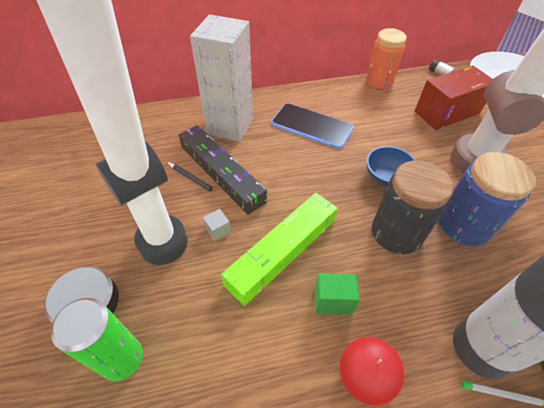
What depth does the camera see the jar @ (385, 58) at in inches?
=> Around 29.1 inches.
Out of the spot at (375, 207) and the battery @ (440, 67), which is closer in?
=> The spot at (375, 207).
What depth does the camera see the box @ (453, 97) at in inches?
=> Around 26.2 inches.
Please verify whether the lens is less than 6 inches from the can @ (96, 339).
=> No.
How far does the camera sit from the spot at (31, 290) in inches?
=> Around 20.1 inches.
